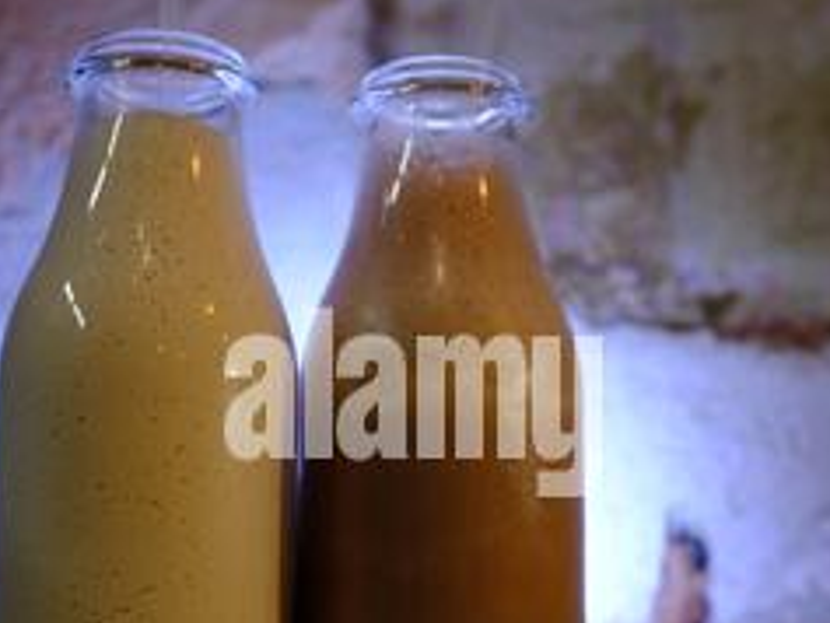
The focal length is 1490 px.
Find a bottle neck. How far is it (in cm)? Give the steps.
Location: (439, 194)
Opposite edges: (362, 183), (523, 204)
Size in the image = √((523 − 362)² + (204 − 183)²) = 162 px
Actual size ≈ 4.3 cm
Depth = focal length × actual size ÷ size in the image = 1490 × 4.3 ÷ 162 = 39.5 cm
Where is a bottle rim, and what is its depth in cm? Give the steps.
Location: (169, 57)
Opposite edges: (75, 54), (253, 78)
Size in the image = √((253 − 75)² + (78 − 54)²) = 180 px
Actual size ≈ 4.5 cm
Depth = focal length × actual size ÷ size in the image = 1490 × 4.5 ÷ 180 = 37.2 cm
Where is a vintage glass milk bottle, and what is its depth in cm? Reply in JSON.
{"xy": [141, 425], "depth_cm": 34.4}
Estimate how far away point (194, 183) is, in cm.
37.2
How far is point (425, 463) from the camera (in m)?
0.369
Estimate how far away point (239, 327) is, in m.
0.364
